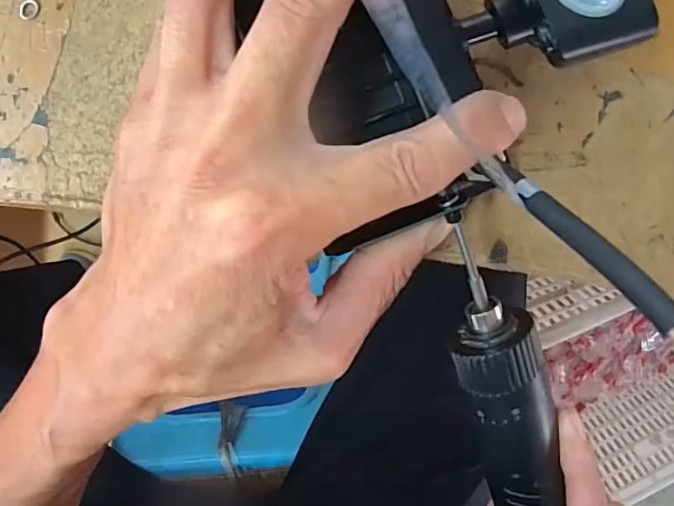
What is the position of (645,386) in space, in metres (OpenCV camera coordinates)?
(0.688, 0.277, 1.072)

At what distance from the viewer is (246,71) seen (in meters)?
0.136

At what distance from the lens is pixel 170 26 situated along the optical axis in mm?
138

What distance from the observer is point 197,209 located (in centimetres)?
14.1

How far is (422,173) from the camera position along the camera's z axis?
0.150m

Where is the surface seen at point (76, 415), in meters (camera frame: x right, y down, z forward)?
(-0.096, 0.059, 0.184)

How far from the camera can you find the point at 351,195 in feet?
0.469

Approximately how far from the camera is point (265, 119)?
0.140m

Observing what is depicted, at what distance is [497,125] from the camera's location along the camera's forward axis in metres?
0.157

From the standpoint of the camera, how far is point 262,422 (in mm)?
534

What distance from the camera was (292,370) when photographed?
0.560ft

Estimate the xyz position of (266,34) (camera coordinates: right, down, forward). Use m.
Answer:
(-0.017, -0.056, 0.133)
